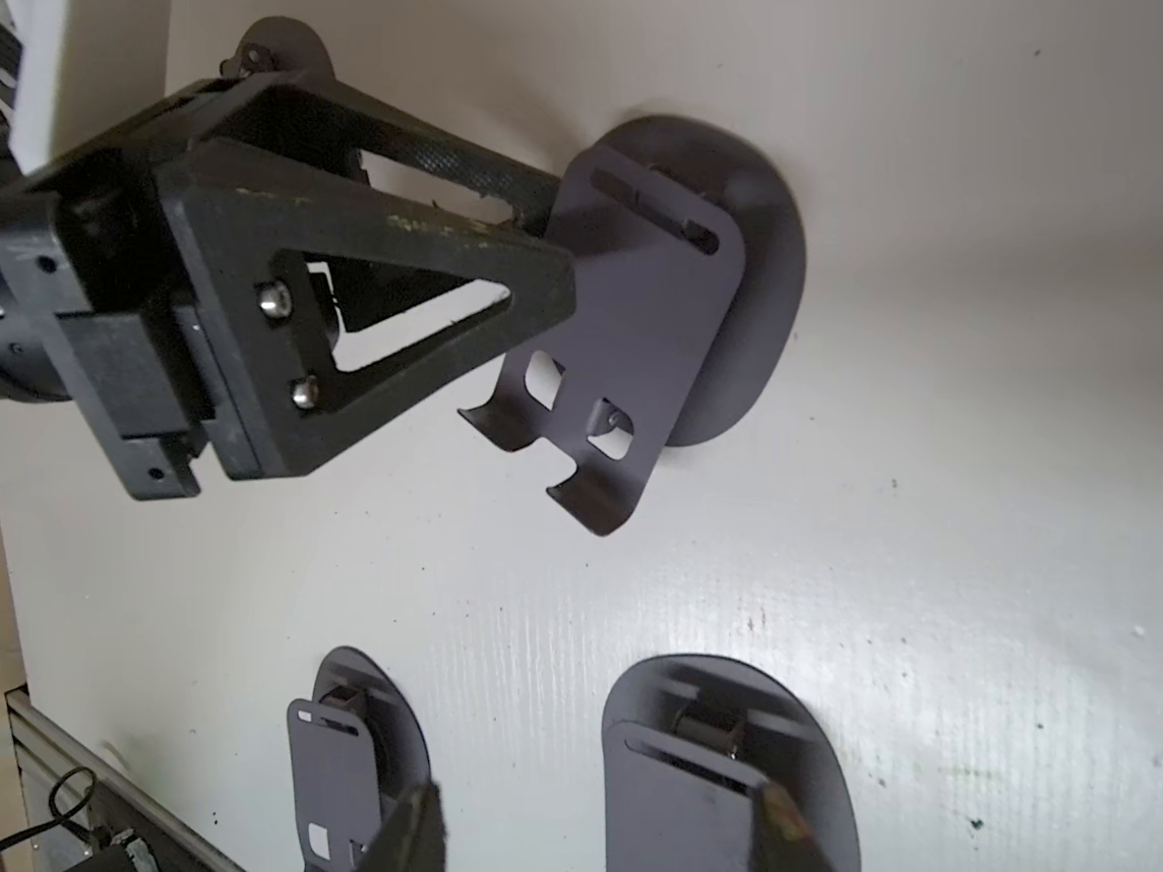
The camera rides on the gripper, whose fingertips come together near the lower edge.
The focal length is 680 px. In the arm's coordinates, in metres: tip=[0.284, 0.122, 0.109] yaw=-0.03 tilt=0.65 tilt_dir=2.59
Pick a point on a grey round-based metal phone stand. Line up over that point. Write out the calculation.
Grey round-based metal phone stand: pixel (710, 732)
Where the gripper would land: (819, 590)
Gap right in the picture ≈ -0.026 m
Gap up in the picture ≈ -0.043 m
Picture right, in the arm's axes = (cos(yaw), sin(yaw)) = (cos(-0.03), sin(-0.03)) = (1.000, -0.030)
Picture up, in the arm's axes = (-sin(yaw), cos(yaw)) = (0.030, 1.000)
Move = gap right × picture right + gap up × picture up = -0.026 × (1.000, -0.030) + (-0.043) × (0.030, 1.000) = (-0.027, -0.042) m
New position = tip + move = (0.284, 0.122) + (-0.027, -0.042) = (0.257, 0.080) m
Length of the move = √((-0.027)² + (-0.042)²) = 0.050 m
Lined up to begin with (within 0.02 m)? 0.050 ≥ 0.02, so no
